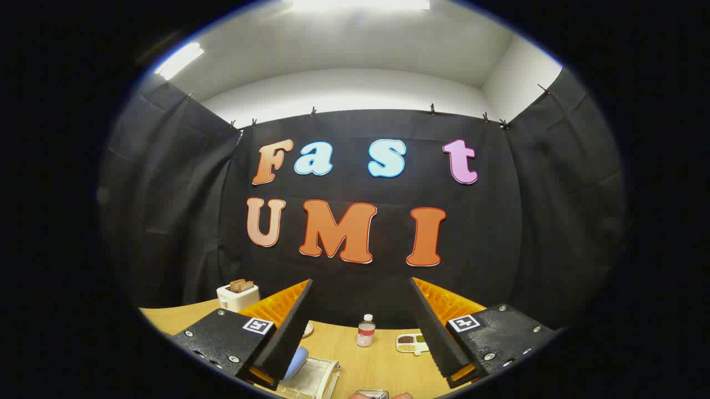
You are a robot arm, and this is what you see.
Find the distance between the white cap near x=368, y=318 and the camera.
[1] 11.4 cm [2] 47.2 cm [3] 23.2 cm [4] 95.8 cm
2
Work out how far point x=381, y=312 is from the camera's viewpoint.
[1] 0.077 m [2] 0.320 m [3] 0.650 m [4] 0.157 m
3
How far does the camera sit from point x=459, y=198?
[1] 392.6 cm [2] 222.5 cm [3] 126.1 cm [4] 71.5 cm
4
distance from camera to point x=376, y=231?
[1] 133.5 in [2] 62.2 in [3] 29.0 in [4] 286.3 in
3
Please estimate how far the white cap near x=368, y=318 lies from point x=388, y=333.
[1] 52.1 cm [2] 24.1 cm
2
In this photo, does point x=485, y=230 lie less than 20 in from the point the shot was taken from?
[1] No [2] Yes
1
